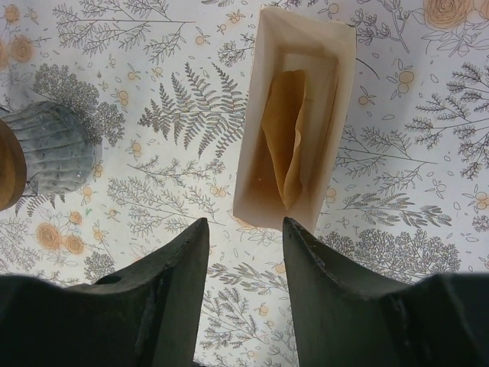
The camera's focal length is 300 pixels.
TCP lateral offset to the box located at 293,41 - 4 cm right
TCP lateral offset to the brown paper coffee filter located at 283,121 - 3 cm right
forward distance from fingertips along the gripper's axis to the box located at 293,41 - 18 cm
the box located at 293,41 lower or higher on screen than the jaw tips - higher
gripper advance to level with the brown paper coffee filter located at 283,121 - 11 cm
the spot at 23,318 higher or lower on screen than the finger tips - lower
